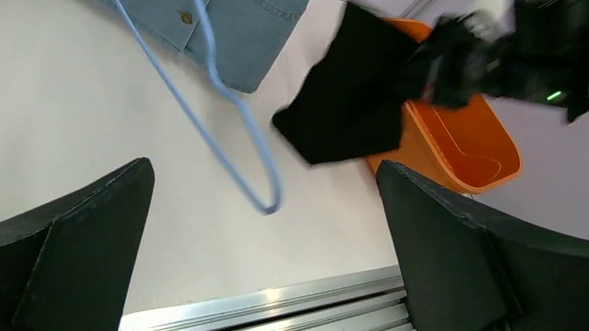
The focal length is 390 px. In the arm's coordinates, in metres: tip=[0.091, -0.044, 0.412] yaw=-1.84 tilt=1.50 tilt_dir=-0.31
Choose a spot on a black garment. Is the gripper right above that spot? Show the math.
Black garment: at (343, 116)
Where the gripper would land: (107, 316)
Error right in the image ≈ 0.194 m
Error up in the image ≈ 0.210 m
Image right, in the arm's axes = (cos(yaw), sin(yaw)) = (cos(-1.84), sin(-1.84)) = (-0.266, -0.964)
Image up, in the arm's axes = (-sin(yaw), cos(yaw)) = (0.964, -0.266)
Move = error right · image right + error up · image up = 0.194 · (-0.266, -0.964) + 0.210 · (0.964, -0.266) = (0.151, -0.243) m
Target = tip + move = (0.091, -0.044) + (0.151, -0.243) = (0.242, -0.287) m
Length of the move = √(0.151² + (-0.243)²) = 0.286 m
Lined up (within 0.02 m)? 0.286 ≥ 0.02, so no
